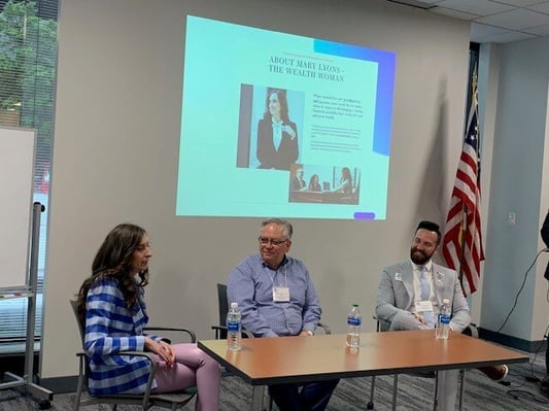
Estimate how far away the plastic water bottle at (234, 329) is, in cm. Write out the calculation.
Endpoints: (233, 302), (234, 350)
Real size ≈ 20.7 cm
Apparent size = sqrt((234 - 233)^2 + (350 - 302)^2) = 48 px
Focal length ≈ 620 px
Depth = focal length * real size / apparent size = 620 * 20.7 / 48 = 267.4 cm
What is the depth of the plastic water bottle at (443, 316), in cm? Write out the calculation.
Endpoints: (445, 298), (441, 339)
Real size ≈ 20.9 cm
Apparent size = sqrt((445 - 441)^2 + (339 - 298)^2) = 41 px
Depth = focal length * real size / apparent size = 620 * 20.9 / 41 = 316.0 cm
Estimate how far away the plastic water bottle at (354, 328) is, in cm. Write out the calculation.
Endpoints: (355, 304), (352, 351)
Real size ≈ 21.7 cm
Apparent size = sqrt((355 - 352)^2 + (351 - 304)^2) = 47 px
Depth = focal length * real size / apparent size = 620 * 21.7 / 47 = 286.3 cm
